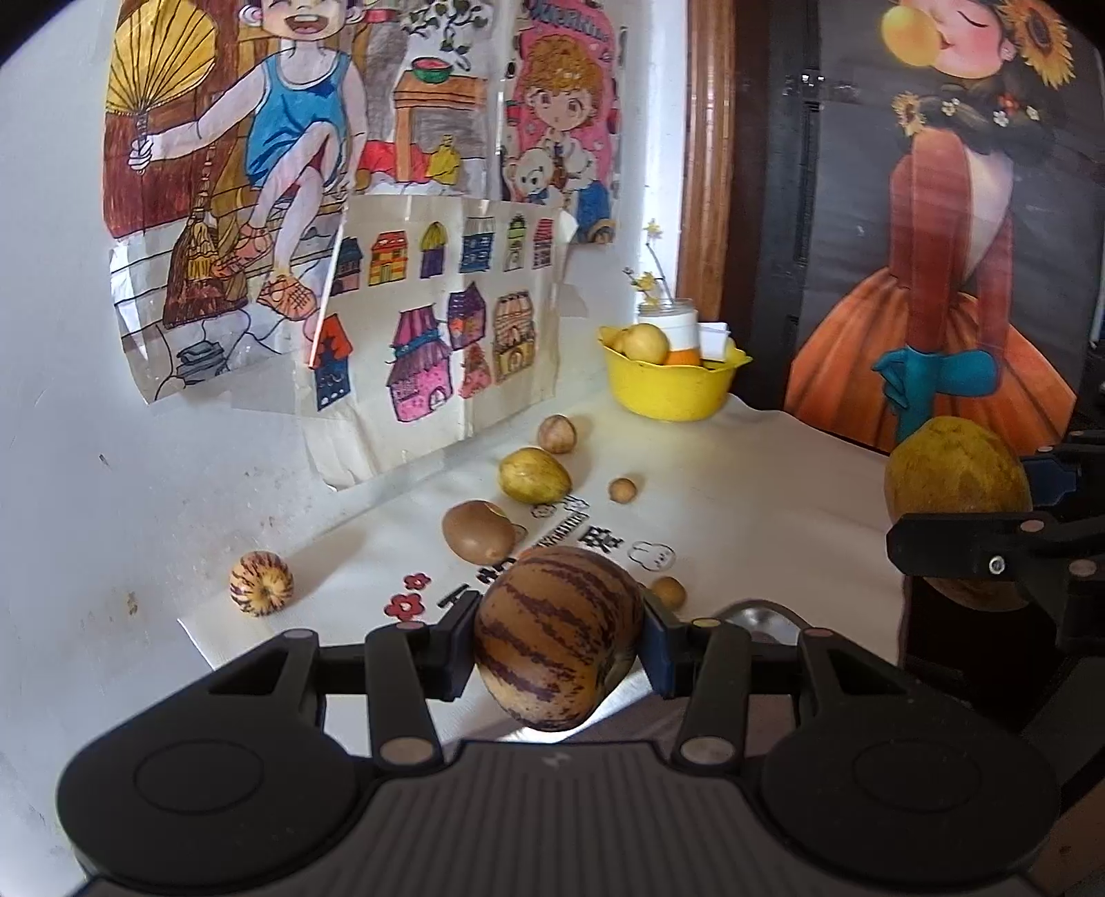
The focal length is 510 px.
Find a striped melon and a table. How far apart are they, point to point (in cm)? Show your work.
Striped melon: at (556, 635), depth ≈ 11.5 cm
Table: at (760, 484), depth ≈ 56.5 cm
Gap in the image plane ≈ 23.9 cm
Depth gap = 56.5 - 11.5 = 45.0 cm
Straight-line distance = √(gap in the image plane² + depth gap²) = √(23.9² + 45.0²) = 51.0 cm
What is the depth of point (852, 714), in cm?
6.1
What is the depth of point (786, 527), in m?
0.492
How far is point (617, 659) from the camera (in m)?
0.121
